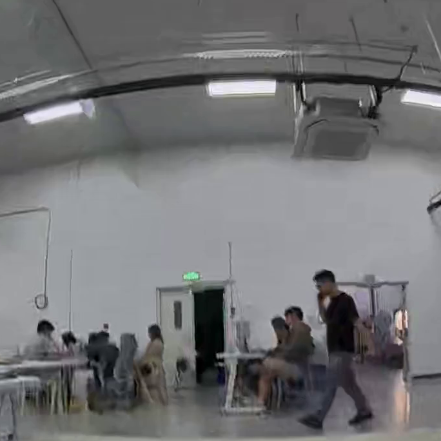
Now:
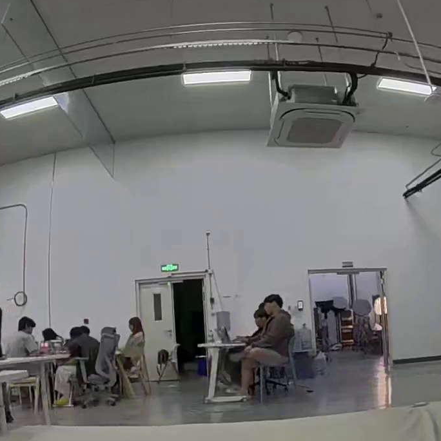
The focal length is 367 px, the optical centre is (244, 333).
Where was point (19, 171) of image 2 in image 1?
[43, 176]
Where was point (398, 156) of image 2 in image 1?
[422, 170]
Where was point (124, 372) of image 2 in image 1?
[142, 379]
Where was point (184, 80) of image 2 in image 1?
[209, 90]
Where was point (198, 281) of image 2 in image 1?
[219, 290]
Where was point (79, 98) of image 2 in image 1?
[105, 106]
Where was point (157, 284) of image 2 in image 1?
[178, 292]
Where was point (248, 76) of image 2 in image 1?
[273, 87]
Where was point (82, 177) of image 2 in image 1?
[106, 184]
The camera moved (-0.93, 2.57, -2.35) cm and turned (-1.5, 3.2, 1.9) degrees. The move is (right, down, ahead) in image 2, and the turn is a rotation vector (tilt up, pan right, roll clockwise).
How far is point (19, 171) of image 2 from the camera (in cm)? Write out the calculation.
In image 1: (43, 176)
Lens distortion: too large to triangulate
Depth ~ 711.7 cm
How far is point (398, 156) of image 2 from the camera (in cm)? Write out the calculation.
In image 1: (422, 170)
Lens distortion: too large to triangulate
Depth ~ 739.0 cm
